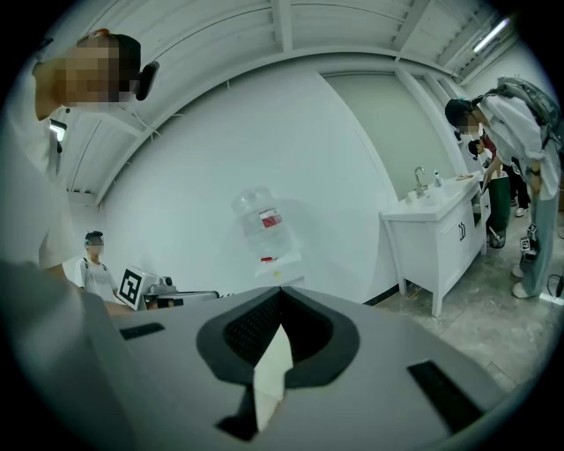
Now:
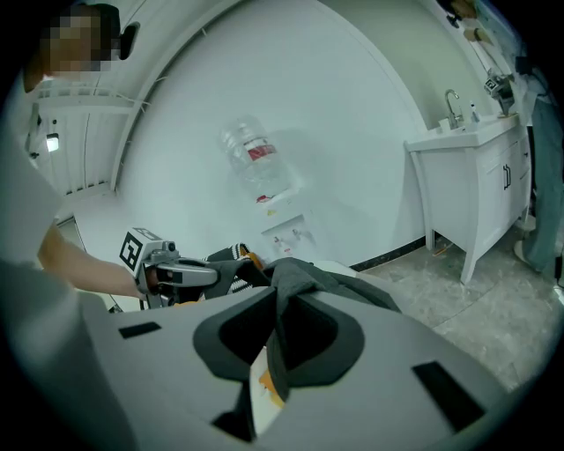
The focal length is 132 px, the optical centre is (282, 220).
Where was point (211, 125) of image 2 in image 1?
[220, 178]
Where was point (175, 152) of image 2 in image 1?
[178, 192]
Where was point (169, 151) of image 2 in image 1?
[171, 189]
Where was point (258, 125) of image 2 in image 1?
[271, 196]
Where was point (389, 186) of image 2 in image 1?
[367, 248]
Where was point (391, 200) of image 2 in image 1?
[369, 258]
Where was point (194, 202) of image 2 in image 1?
[188, 245]
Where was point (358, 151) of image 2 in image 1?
[344, 221]
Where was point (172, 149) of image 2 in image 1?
[175, 187]
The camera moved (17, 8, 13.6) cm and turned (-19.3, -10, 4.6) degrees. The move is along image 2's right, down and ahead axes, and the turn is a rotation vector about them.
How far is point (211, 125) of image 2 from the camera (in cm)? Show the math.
Match in image 1: (220, 178)
Lens distortion: too large to triangulate
Depth ≈ 86.4 cm
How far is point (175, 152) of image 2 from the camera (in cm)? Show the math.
Match in image 1: (178, 192)
Lens distortion: too large to triangulate
Depth ≈ 104.2 cm
